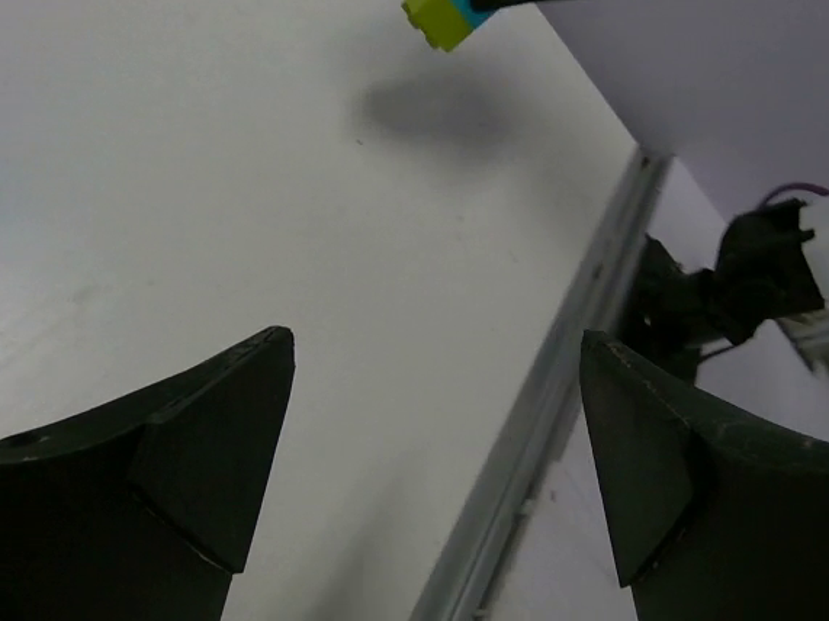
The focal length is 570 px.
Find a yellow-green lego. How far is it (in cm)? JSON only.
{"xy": [430, 10], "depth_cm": 30.6}
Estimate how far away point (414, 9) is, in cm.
30.6
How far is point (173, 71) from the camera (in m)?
0.30
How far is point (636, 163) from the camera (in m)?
0.65
